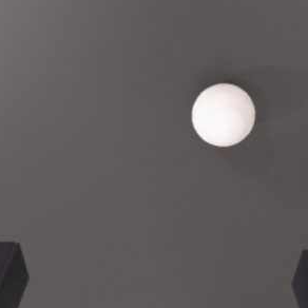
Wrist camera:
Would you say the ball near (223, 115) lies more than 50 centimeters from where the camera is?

No.

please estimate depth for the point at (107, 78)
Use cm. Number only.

25.2

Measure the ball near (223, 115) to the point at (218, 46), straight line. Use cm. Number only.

4.8

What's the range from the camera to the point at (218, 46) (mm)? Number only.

236

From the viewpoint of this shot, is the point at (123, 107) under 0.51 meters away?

Yes.

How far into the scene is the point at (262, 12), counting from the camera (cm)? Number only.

22.4

